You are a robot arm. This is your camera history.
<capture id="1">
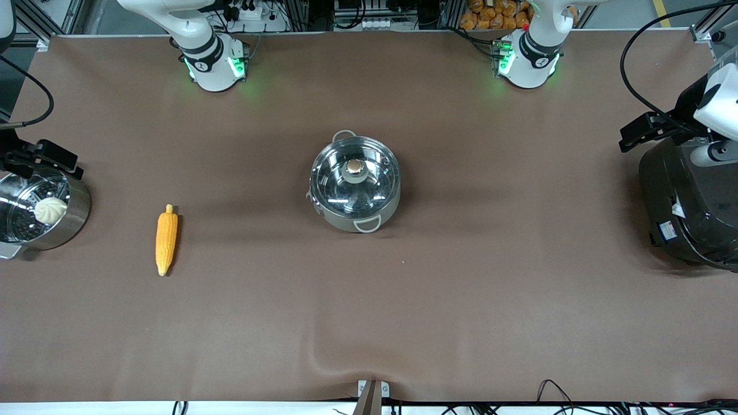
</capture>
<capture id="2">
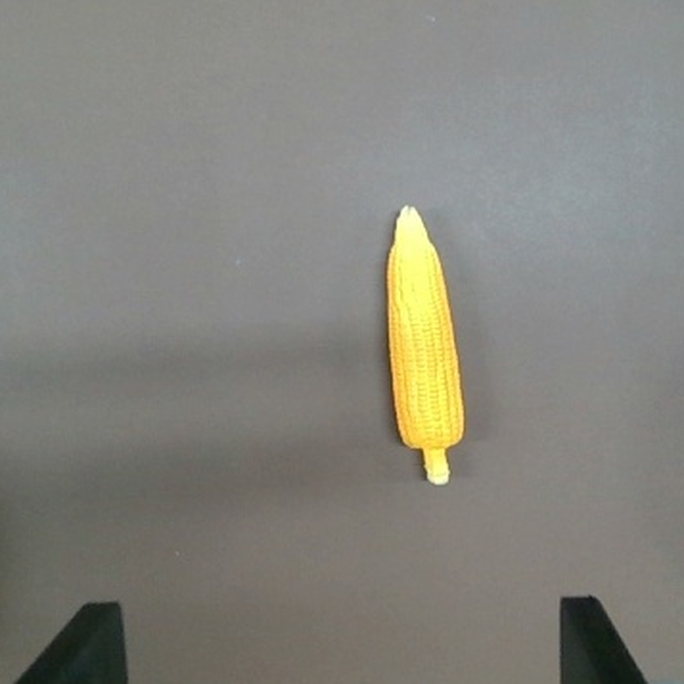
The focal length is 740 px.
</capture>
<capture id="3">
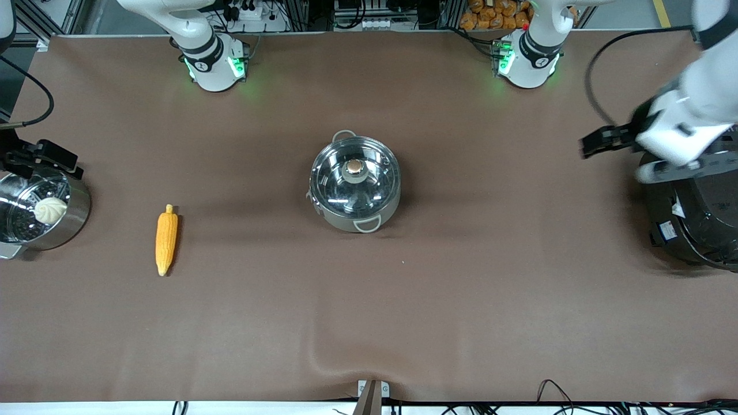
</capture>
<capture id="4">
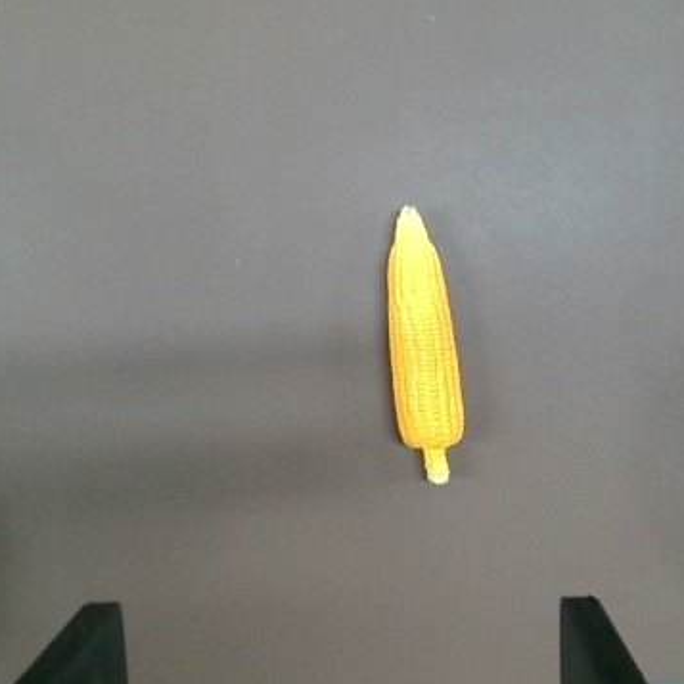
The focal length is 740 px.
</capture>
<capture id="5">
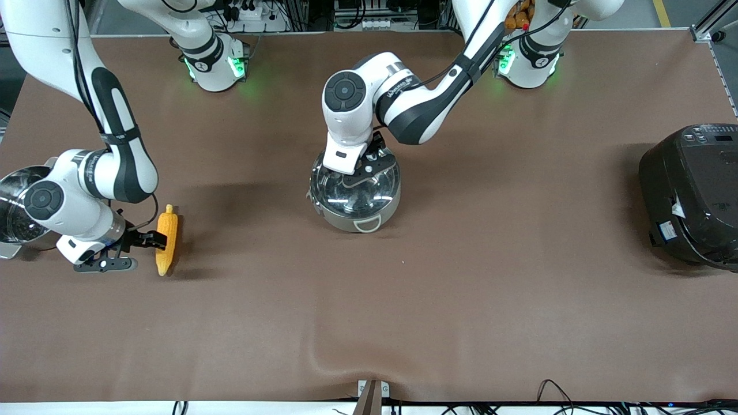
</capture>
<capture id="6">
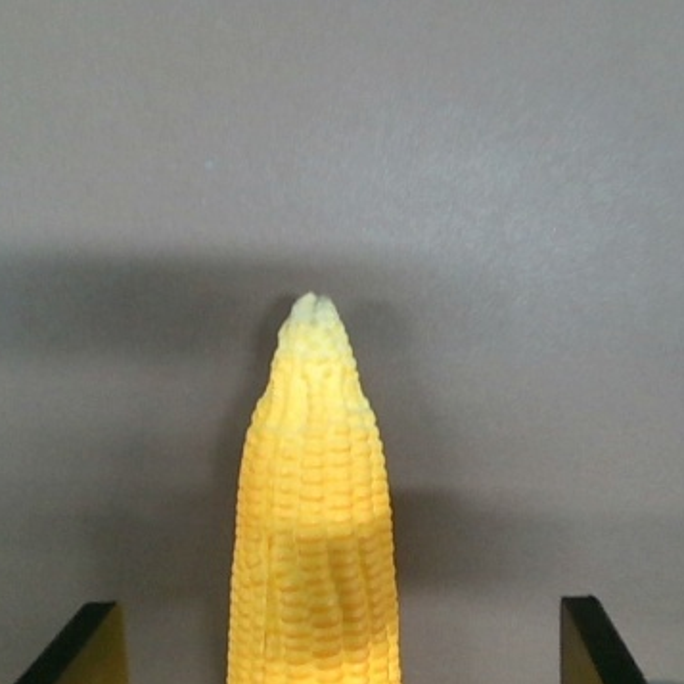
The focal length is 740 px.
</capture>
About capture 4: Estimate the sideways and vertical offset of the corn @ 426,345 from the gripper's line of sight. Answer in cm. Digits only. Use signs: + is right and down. (3.8, -1.1)
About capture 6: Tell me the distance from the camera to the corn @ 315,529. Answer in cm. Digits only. 18.8
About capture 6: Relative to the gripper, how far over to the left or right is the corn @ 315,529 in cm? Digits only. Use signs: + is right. -0.9
